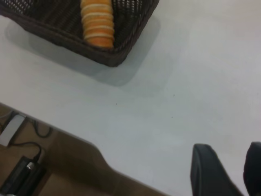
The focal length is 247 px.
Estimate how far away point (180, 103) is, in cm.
46.3
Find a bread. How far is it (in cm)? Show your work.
Position in the image: (97, 22)
Endpoints: (82, 24), (113, 24)
Size in pixels = 113 − 82 = 31 px
True size ≈ 6.1 cm
Distance from the camera = focal length × true size / size in pixels = 247 × 6.1 / 31 = 48.6 cm
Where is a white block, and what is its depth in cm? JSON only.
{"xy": [11, 127], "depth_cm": 137.4}
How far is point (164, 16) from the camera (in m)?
0.552
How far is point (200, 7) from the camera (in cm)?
56.4
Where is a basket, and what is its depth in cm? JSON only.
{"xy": [122, 53], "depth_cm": 40.7}
